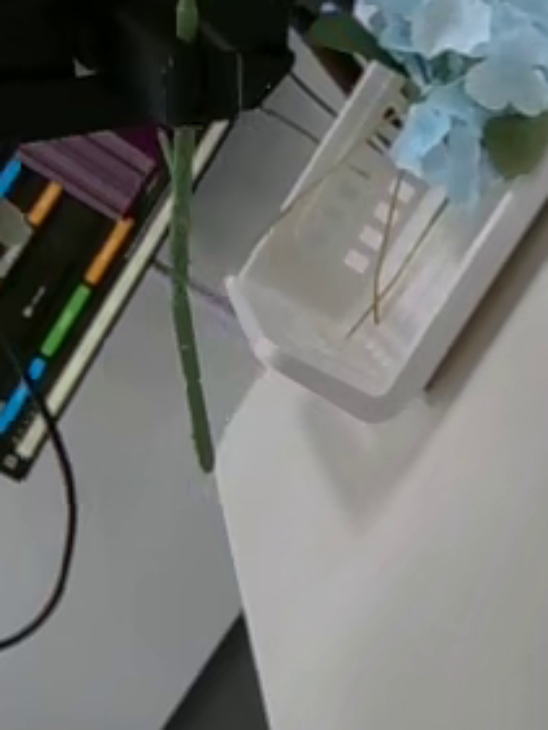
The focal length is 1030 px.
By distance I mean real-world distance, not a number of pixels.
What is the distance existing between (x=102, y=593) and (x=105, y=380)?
0.624 meters

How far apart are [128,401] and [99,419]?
85mm

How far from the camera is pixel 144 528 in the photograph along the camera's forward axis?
9.082 feet

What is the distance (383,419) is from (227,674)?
230.3 cm

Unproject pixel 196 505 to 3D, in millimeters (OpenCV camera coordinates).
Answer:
(-202, 371, 2760)

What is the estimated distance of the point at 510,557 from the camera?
0.532 meters

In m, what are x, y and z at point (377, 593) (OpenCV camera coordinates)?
(0.066, 0.144, 0.645)

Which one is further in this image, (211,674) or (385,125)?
(211,674)

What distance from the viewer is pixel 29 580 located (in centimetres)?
277.1

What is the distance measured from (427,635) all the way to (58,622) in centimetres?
243.1

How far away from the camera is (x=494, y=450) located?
601 millimetres

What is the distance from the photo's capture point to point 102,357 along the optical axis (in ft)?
8.438

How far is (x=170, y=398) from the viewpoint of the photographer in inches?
103.67

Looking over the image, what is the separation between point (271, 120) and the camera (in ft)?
7.828

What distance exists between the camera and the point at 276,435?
0.982 meters

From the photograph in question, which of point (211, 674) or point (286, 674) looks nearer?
point (286, 674)

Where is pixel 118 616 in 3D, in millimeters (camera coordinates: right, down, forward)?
(-419, 687, 2861)

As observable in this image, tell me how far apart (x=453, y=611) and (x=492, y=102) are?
324 mm

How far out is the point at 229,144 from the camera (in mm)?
2397

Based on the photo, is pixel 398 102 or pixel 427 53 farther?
pixel 398 102

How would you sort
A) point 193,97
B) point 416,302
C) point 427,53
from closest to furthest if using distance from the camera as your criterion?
1. point 193,97
2. point 427,53
3. point 416,302

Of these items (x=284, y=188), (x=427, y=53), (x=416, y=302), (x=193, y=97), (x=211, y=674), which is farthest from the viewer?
(x=211, y=674)

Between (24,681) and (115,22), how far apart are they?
9.314 feet
